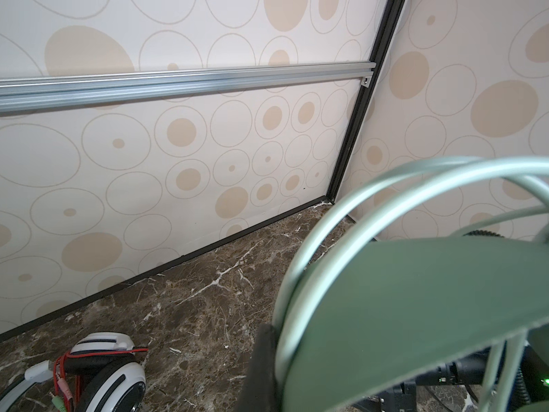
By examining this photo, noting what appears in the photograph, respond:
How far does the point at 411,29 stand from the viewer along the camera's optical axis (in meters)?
0.566

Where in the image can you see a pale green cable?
(487,167)

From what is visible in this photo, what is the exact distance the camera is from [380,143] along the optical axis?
2.358 ft

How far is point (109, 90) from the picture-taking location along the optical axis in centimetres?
34.4

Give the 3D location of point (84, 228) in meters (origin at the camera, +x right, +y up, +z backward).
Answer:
(-0.382, -0.042, -0.473)

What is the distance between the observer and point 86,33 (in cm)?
31.7

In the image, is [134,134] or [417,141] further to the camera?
[417,141]

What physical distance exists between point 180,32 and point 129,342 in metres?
0.508

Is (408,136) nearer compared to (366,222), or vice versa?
(366,222)

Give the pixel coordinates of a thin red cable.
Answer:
(58, 380)

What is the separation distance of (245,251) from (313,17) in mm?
554

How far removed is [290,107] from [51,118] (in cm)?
45.7

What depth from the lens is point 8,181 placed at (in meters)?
0.363

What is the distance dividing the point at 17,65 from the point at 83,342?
0.397m

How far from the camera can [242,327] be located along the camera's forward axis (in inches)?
20.66

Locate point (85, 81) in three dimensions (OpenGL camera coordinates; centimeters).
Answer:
(-25.9, 16.0, -32.1)

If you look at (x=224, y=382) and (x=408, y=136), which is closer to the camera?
(x=224, y=382)

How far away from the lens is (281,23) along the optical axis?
1.491 feet

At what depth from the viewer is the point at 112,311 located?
51.9cm
